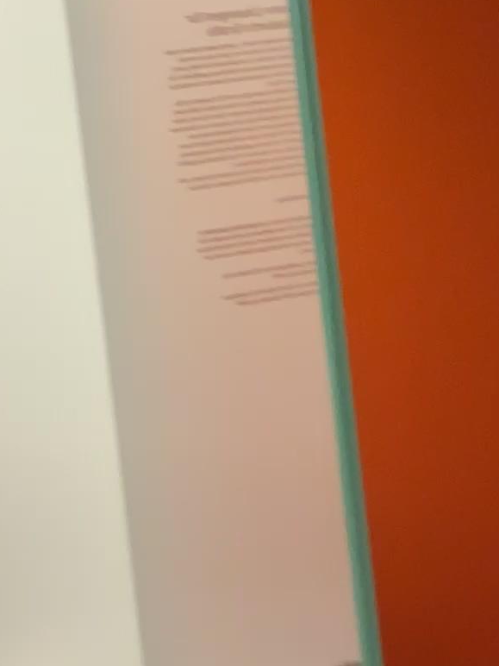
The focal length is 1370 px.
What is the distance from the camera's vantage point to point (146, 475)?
2.70ft

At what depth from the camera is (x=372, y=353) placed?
1.16 meters

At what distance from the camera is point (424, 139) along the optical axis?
114cm

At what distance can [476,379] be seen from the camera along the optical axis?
47.0 inches

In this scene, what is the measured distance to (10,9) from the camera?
2.33ft

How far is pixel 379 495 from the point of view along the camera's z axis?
1.18 meters

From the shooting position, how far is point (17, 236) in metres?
0.74

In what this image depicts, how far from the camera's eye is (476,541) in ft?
4.02

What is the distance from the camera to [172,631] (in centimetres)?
87
